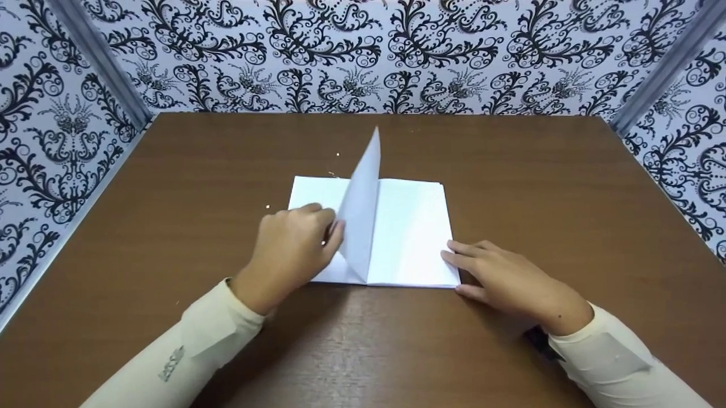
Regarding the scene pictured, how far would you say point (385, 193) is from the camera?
21.67 inches

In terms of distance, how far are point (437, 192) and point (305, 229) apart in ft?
1.037

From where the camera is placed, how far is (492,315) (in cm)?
42.7

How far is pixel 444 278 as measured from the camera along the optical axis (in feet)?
1.509

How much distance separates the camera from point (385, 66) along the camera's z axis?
0.633m

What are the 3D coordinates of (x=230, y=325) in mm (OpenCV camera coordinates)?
(-126, 120, 286)

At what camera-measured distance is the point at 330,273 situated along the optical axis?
45.3 cm

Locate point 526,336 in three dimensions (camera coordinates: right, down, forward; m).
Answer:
(0.227, 0.186, 0.407)

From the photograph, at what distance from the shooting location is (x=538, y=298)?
33.8 centimetres

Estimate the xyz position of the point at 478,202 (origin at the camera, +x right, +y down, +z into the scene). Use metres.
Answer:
(0.250, 0.002, 0.631)

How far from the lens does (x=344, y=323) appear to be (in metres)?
0.429

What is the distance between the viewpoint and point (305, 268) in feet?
1.081

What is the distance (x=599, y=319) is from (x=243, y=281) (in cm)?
37.9

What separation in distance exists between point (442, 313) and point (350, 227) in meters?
0.184

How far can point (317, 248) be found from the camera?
1.105ft
